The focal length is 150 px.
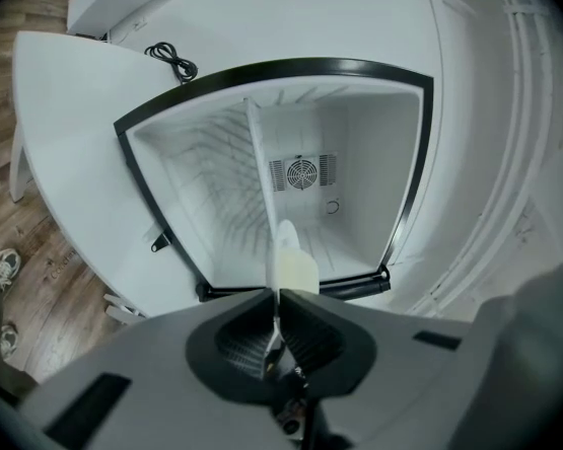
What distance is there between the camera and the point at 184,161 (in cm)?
26.6

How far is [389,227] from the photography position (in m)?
0.272

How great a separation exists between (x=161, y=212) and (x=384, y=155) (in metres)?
0.411

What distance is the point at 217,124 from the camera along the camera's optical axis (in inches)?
12.08

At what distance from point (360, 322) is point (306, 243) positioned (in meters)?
0.376

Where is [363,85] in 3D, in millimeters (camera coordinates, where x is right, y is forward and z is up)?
(100, 129, 165)

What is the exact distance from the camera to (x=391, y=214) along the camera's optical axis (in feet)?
0.848

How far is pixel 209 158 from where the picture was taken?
35.3cm

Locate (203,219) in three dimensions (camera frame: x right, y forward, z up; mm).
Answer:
(-185, 337, 12)

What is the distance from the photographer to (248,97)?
154 mm

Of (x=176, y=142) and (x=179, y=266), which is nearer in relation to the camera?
(x=176, y=142)

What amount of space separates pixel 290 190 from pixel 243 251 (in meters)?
0.225

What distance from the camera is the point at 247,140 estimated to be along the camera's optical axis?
33.7 cm

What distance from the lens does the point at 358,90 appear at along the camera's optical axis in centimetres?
15.2

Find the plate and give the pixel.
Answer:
(280, 249)

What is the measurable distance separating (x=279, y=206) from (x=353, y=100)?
0.340m

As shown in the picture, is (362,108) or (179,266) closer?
(362,108)

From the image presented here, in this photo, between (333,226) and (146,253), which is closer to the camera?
(146,253)
